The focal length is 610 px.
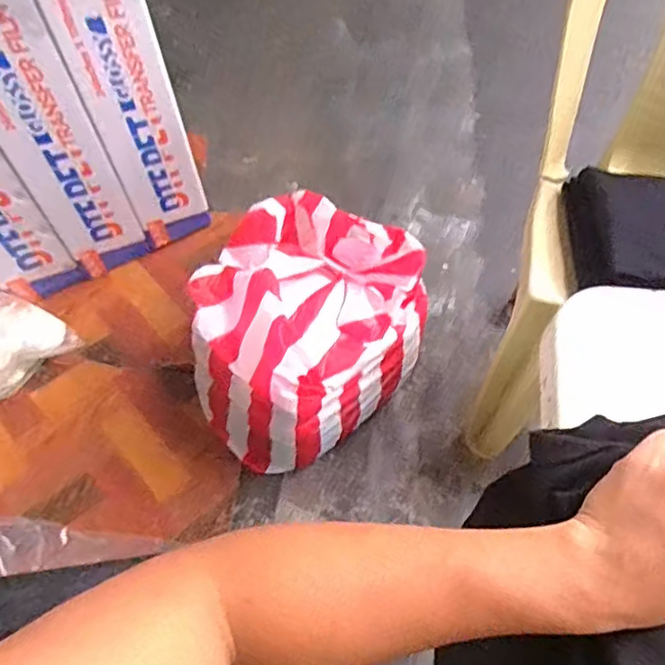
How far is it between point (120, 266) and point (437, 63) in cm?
108.7

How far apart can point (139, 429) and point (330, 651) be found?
1.09 metres

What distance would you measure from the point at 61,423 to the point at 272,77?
1132mm

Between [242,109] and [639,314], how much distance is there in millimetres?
1561

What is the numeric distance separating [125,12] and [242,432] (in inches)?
28.41

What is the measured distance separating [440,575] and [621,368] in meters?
0.23

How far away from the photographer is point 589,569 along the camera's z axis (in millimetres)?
297

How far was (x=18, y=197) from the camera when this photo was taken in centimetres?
121.9

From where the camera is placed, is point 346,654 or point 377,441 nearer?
point 346,654

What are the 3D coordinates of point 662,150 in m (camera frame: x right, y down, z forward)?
(0.511, -0.278, 0.941)

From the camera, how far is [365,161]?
167.2 centimetres

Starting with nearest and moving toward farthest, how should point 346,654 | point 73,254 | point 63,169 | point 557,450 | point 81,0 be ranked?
point 346,654 → point 557,450 → point 81,0 → point 63,169 → point 73,254

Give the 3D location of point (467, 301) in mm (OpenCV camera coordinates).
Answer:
(316, -68, 1414)

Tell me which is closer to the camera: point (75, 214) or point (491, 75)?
point (75, 214)

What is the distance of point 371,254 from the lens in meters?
1.21

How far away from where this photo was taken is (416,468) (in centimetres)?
119.8

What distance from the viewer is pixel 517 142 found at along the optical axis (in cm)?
165.2

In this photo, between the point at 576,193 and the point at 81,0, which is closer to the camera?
the point at 576,193

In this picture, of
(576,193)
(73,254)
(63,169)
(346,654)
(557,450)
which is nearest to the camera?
(346,654)

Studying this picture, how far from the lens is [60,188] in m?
1.24

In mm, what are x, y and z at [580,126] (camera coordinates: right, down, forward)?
(440, -358, 1089)

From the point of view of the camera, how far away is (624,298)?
458 millimetres

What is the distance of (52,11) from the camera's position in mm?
980
